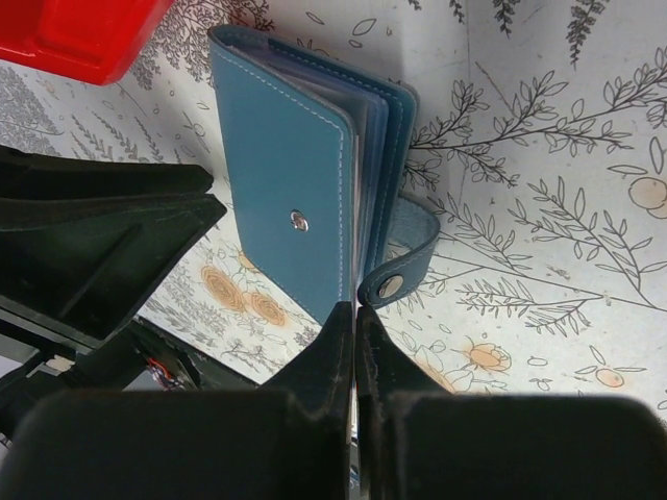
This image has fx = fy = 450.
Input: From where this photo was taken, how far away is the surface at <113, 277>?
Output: Approximately 202 mm.
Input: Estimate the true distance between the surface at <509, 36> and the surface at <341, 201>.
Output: Approximately 61 mm.
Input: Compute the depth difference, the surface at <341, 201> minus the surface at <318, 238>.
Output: Approximately -21 mm.
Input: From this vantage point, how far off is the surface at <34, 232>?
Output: Approximately 178 mm.
